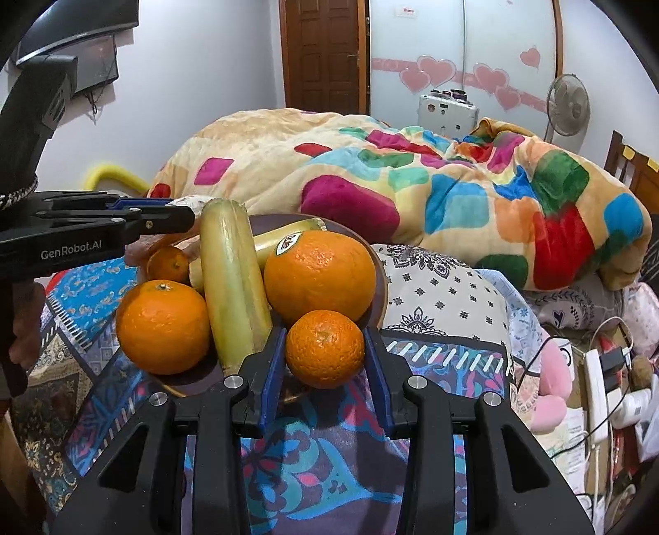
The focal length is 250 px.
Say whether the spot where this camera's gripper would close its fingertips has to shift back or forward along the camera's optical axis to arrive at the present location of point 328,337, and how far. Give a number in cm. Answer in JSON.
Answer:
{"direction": "back", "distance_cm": 2.6}

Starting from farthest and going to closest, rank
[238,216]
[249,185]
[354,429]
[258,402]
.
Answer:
1. [249,185]
2. [238,216]
3. [354,429]
4. [258,402]

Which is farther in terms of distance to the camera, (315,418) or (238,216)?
(238,216)

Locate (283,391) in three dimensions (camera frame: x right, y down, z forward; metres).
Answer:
(-0.019, 0.058, 0.114)

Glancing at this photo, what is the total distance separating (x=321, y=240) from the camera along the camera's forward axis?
0.14 metres

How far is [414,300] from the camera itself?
17.8cm

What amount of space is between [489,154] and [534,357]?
2.178 feet

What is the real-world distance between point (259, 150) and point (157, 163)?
3.641 feet

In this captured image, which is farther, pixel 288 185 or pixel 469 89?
pixel 469 89

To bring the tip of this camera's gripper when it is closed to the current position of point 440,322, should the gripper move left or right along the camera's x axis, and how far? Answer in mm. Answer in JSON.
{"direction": "right", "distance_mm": 81}

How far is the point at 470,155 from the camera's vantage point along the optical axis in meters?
0.70

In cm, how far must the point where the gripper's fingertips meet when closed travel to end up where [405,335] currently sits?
6.2

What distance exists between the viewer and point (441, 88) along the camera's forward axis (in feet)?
4.25

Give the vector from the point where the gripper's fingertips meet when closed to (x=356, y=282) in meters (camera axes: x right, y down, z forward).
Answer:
(0.017, -0.032, 0.001)

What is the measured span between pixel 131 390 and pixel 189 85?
5.991ft

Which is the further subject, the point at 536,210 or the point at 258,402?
the point at 536,210

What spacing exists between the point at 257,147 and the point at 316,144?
0.462 ft

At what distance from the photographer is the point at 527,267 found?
0.31 meters

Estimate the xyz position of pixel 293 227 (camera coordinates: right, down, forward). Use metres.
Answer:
(-0.022, -0.035, 0.193)

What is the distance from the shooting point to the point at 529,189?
38.2cm

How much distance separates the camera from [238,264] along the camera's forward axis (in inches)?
5.18

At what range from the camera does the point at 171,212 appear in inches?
5.33

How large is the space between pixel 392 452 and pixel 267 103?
2.77 meters

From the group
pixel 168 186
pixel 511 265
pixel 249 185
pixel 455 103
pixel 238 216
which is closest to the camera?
pixel 238 216

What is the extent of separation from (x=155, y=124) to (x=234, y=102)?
2.811 ft

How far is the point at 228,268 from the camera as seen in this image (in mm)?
129

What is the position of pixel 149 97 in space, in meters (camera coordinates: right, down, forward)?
(-0.971, -0.988, 0.920)
